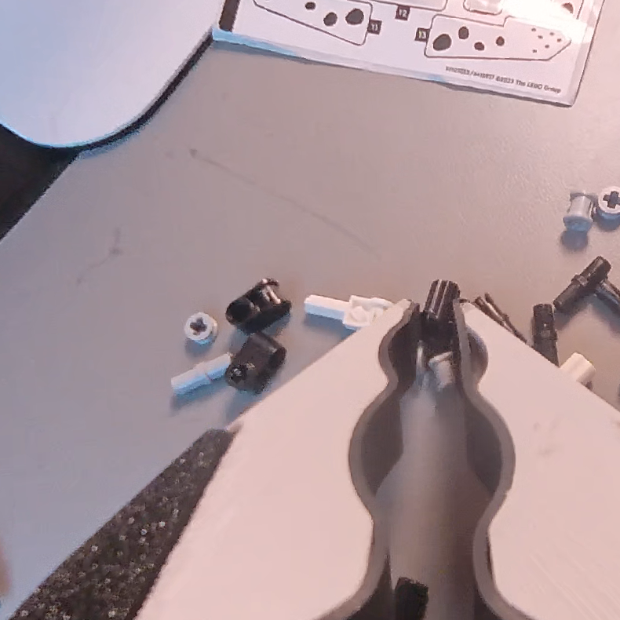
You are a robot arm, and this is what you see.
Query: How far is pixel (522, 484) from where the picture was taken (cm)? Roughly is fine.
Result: Estimated at 8 centimeters.
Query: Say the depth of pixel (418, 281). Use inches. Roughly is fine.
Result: 6 inches.
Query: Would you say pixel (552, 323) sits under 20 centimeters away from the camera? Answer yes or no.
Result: Yes.
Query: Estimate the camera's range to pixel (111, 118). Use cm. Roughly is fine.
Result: Roughly 20 centimeters from the viewpoint.
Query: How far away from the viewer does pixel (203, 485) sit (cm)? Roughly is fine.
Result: Close to 9 centimeters.
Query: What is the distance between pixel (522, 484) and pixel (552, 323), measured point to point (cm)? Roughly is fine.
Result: About 7 centimeters apart.
